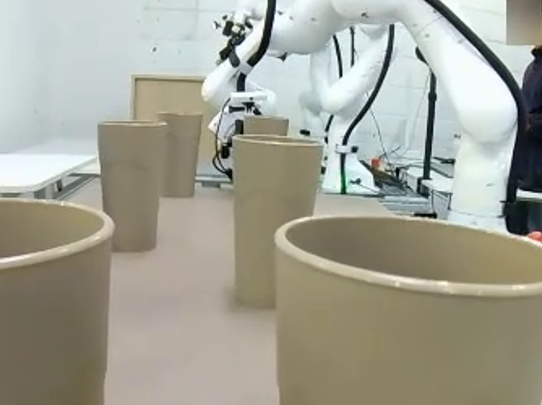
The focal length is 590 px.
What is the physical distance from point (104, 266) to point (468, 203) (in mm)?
995

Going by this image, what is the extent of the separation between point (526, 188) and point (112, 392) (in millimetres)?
2340

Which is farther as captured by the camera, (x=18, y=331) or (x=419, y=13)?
(x=419, y=13)

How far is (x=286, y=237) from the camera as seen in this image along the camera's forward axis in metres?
0.165

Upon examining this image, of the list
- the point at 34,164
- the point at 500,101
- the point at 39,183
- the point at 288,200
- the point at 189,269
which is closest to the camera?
the point at 288,200

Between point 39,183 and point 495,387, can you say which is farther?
point 39,183

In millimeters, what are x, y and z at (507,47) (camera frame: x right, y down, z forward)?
(1635, -1113, 3809)

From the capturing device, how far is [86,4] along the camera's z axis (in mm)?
3505

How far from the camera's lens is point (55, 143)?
10.498 feet

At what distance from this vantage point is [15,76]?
2997 mm

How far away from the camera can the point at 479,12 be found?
12.240 ft

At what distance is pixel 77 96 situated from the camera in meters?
3.620

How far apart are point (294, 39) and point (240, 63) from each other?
13.8 centimetres

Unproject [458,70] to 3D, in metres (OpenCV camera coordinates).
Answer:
(0.345, -0.251, 1.040)

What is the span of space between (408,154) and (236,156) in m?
3.183

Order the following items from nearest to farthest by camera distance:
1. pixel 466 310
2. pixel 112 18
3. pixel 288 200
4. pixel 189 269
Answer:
pixel 466 310, pixel 288 200, pixel 189 269, pixel 112 18

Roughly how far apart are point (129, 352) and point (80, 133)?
3.476 m

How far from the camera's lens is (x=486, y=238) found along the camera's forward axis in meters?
0.194

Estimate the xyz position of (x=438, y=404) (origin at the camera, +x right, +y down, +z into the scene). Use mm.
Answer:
(40, 47, 129)

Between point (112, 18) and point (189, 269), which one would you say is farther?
point (112, 18)

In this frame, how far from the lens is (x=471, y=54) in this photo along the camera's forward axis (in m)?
1.035

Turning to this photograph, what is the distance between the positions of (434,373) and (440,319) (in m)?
0.014

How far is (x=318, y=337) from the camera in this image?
0.142m
